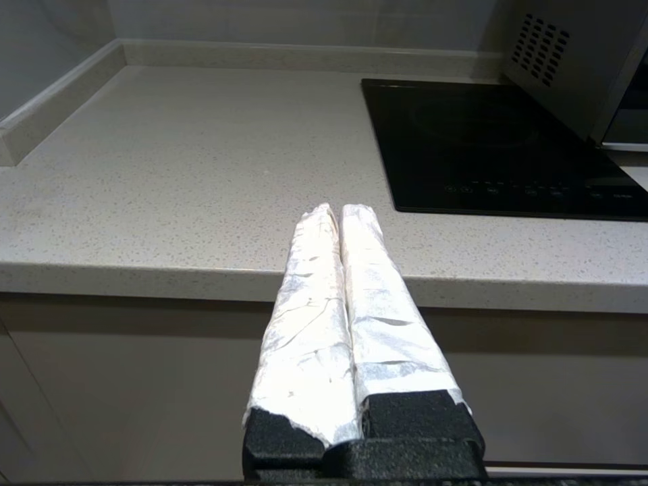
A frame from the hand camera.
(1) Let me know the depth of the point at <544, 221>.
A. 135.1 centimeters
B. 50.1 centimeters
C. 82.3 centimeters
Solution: B
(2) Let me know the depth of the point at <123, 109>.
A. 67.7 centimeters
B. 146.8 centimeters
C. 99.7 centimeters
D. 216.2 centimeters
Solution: A
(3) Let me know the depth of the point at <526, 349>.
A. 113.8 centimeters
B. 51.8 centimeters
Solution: B
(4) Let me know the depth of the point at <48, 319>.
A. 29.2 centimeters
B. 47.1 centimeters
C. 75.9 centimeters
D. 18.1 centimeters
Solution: B
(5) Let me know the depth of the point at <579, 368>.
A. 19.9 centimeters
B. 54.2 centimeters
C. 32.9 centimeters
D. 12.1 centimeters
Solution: B
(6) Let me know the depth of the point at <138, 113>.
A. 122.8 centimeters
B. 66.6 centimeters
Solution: B
